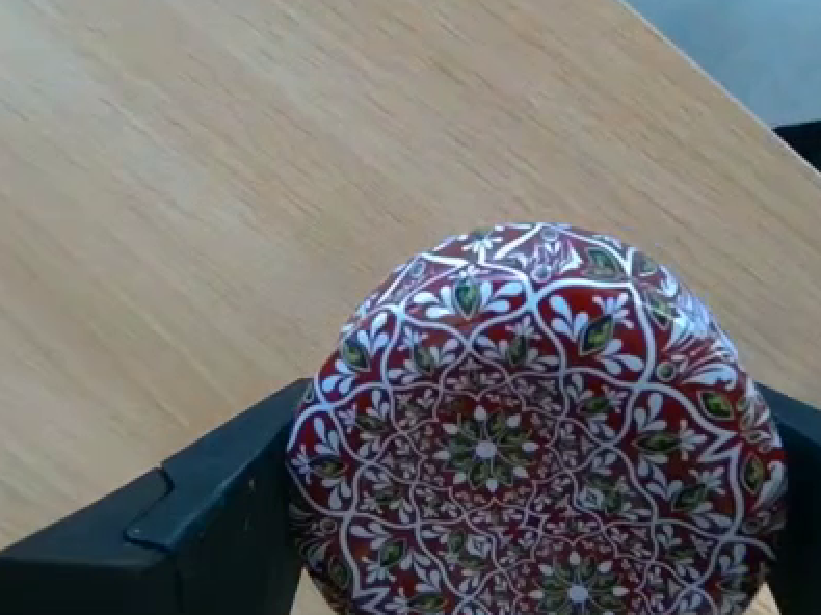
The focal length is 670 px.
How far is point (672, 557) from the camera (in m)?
0.079
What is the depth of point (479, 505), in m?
0.080
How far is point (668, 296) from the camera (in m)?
0.077
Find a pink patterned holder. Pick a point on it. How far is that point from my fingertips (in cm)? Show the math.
Where the fingertips would meet: pixel (534, 406), depth ≈ 10.9 cm
Pink patterned holder: pixel (535, 451), depth ≈ 7.8 cm
Forward = object depth - fingertip depth = 7.8 - 10.9 = -3.1 cm
Right of the fingertips ≈ -0.3 cm
Down from the fingertips ≈ 0.0 cm
Straight-line distance = sqrt(forward^2 + right^2 + down^2) = sqrt((-3.1)^2 + (-0.3)^2 + 0.0^2) = 3.1 cm
